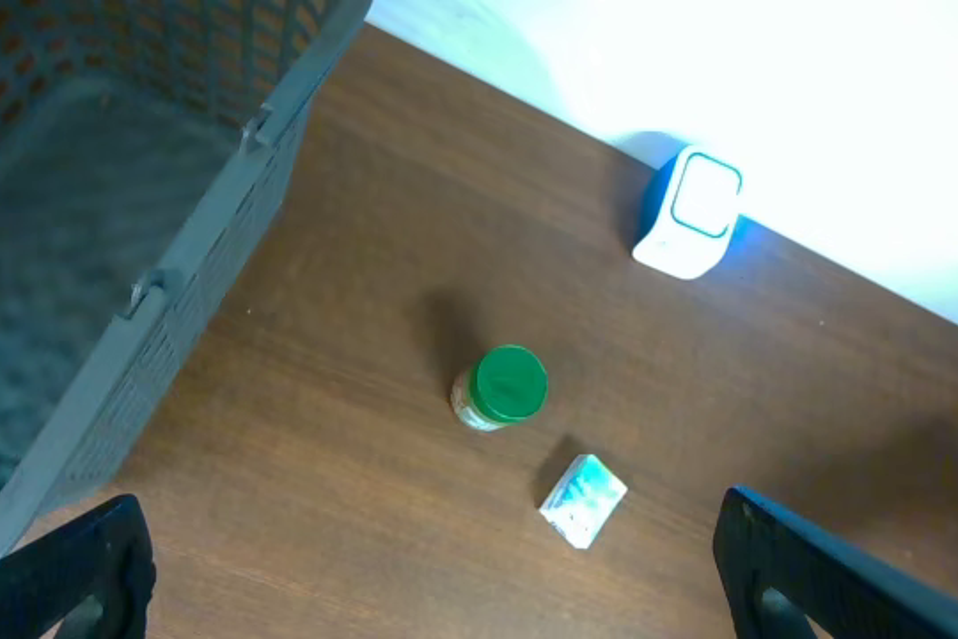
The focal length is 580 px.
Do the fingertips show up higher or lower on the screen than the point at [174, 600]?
higher
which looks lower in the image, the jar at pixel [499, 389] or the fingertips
the fingertips
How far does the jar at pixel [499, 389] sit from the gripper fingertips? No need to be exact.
~409 mm
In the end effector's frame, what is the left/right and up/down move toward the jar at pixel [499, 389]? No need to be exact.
right: 53 mm and down: 201 mm
